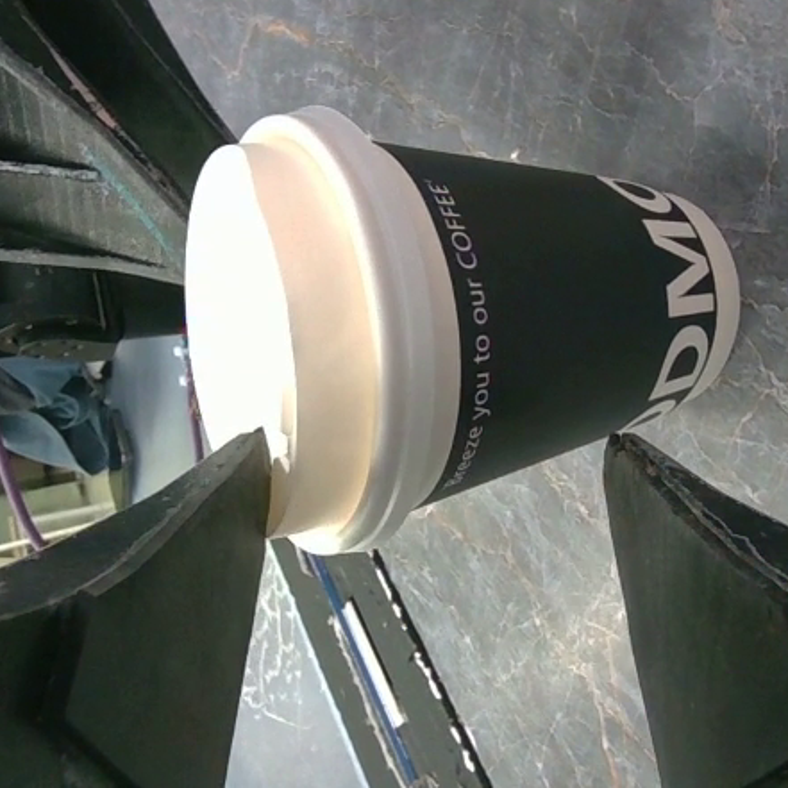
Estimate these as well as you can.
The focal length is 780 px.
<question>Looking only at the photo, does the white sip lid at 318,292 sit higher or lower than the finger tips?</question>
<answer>higher</answer>
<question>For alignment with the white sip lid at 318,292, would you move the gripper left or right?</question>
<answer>left</answer>
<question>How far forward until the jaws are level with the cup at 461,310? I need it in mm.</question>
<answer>10 millimeters</answer>
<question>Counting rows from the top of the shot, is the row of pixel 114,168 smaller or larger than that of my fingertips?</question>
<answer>smaller</answer>
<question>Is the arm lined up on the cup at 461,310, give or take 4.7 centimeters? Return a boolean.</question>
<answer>true</answer>
